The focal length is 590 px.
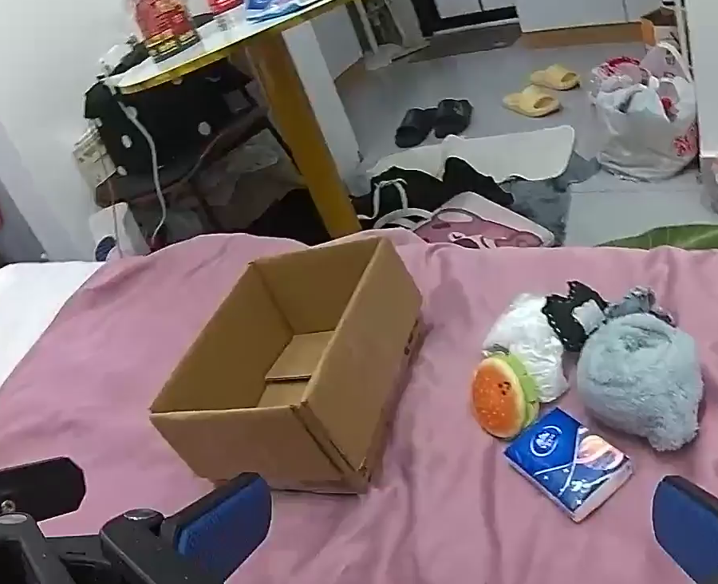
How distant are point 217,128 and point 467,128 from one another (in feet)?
2.90

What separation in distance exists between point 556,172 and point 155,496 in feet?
4.40

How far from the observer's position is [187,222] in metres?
1.50

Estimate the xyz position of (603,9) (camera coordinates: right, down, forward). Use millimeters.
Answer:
(974, -1218, 2149)

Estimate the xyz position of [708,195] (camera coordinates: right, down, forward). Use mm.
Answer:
(796, -240, 1192)

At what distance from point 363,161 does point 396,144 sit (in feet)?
0.42

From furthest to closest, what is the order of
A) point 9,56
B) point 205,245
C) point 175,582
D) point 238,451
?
point 9,56 → point 205,245 → point 238,451 → point 175,582

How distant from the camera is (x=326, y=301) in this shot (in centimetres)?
55.8

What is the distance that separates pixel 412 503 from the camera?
37.9 centimetres

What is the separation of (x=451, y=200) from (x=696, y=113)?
0.64 m

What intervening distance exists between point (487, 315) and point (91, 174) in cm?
144.9

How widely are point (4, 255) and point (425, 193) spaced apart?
1.81 metres

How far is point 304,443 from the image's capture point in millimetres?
371

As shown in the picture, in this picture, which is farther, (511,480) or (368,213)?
(368,213)

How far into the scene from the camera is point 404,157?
189.7cm

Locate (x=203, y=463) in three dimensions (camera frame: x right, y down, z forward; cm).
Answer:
(-12.4, 13.0, 44.0)

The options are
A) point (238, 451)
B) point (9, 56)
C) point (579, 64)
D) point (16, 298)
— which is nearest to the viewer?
point (238, 451)

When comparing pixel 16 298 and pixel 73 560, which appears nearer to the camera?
pixel 73 560

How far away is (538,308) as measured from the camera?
0.45 metres

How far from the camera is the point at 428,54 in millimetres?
2876

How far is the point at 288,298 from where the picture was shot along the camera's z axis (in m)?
0.57

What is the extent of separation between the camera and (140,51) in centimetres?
136.7

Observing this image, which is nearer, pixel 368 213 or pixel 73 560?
pixel 73 560
